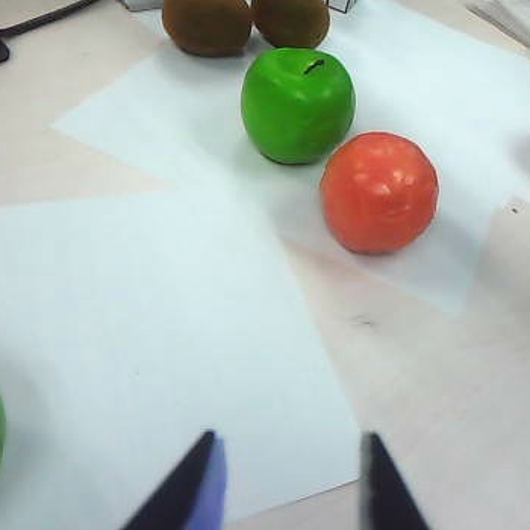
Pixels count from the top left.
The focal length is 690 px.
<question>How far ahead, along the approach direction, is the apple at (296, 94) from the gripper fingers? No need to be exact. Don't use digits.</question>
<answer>Three hundred fifty-two millimetres.</answer>
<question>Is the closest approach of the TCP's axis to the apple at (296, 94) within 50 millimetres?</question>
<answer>No.</answer>
